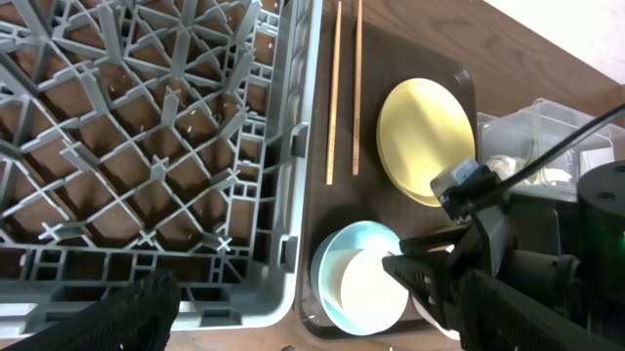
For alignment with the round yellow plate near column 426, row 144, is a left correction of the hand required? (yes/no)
No.
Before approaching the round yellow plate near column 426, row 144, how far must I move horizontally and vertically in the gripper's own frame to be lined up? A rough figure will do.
7 inches right, 4 inches down.
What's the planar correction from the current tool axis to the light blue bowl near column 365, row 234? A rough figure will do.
2 inches right, 5 inches down.
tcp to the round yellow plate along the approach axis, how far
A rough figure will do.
~15 inches.
